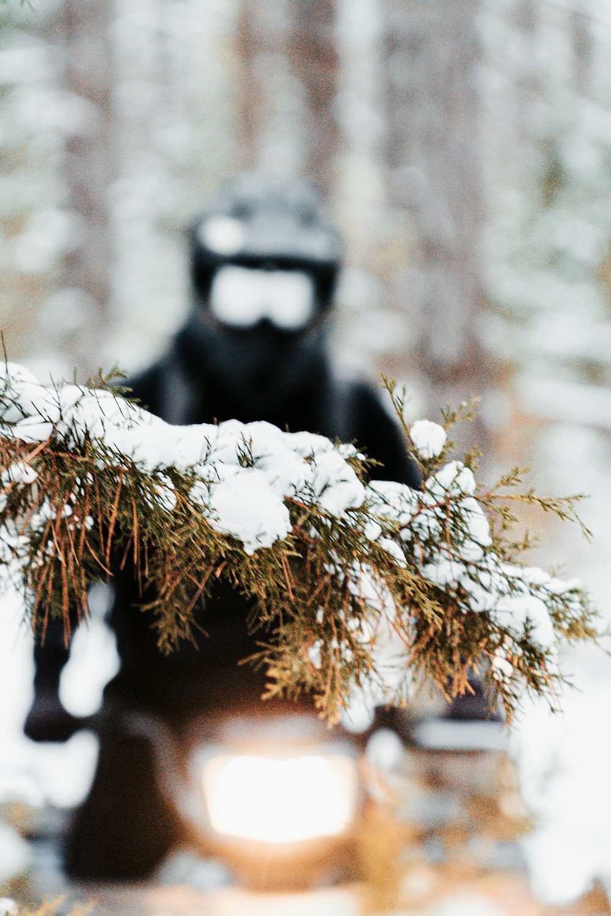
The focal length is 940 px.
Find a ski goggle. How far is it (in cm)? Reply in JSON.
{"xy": [262, 298], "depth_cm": 163.6}
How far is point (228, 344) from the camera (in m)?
1.675
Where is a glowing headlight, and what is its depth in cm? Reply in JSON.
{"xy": [280, 796], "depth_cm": 135.5}
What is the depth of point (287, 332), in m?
1.656
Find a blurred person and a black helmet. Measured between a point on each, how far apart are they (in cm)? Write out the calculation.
Blurred person: at (212, 384), depth: about 168.6 cm
Black helmet: at (267, 232), depth: about 165.2 cm
Gap in the image plane: about 28.4 cm
Depth gap = 168.6 - 165.2 = 3.4 cm
Total distance = sqrt(gap in the image plane^2 + depth gap^2) = sqrt(28.4^2 + 3.4^2) = 28.6 cm
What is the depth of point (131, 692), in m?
1.562
